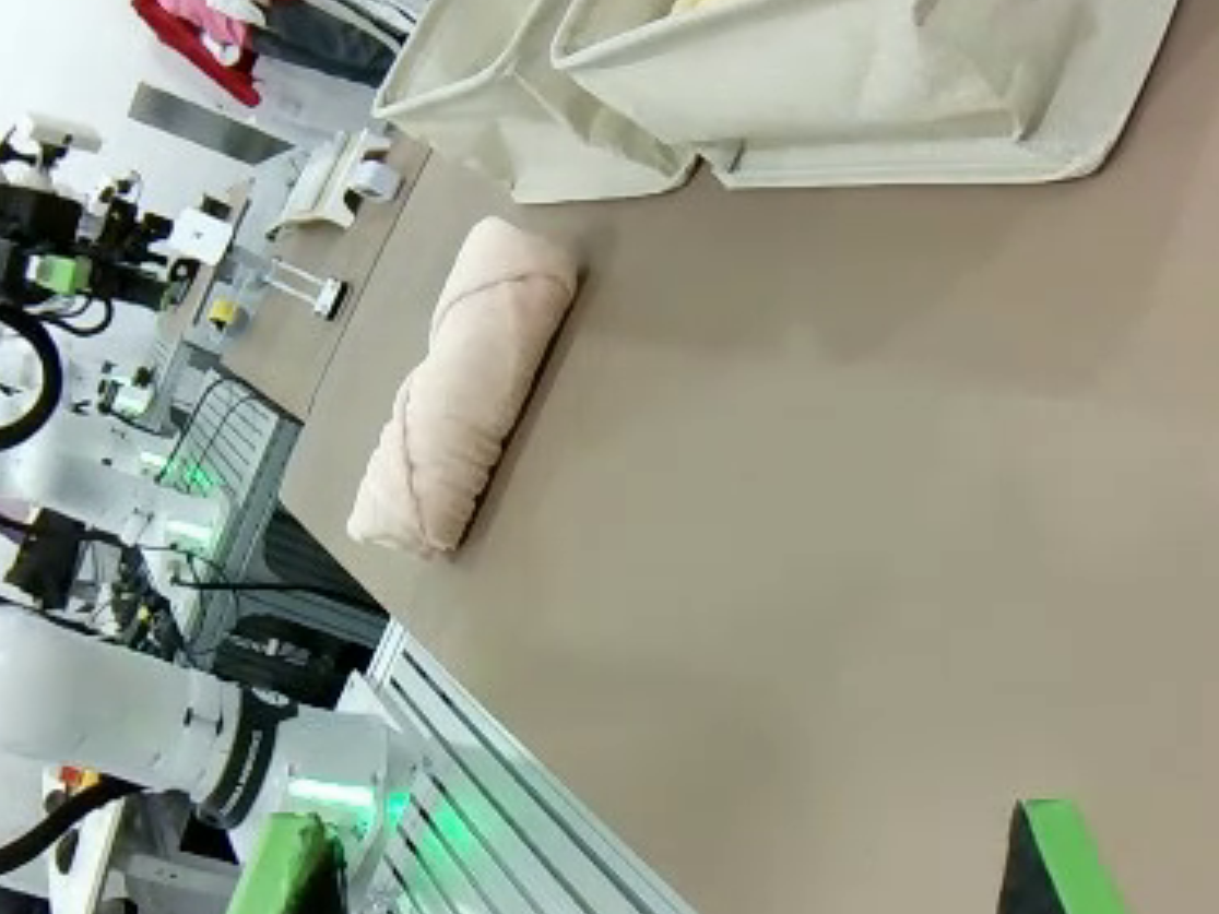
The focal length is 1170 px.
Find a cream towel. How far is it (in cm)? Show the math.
Position in the image: (506, 296)
Edges: (394, 549), (532, 238)
Span in the image = sqrt((532 - 394)**2 + (549 - 238)**2) = 340 px
Real span ~ 20.9 cm
Distance from the camera = focal length * real span / span in the image = 1170 * 20.9 / 340 = 71.9 cm
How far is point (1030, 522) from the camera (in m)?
0.381
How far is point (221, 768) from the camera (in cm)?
97.2
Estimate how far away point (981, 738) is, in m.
0.366
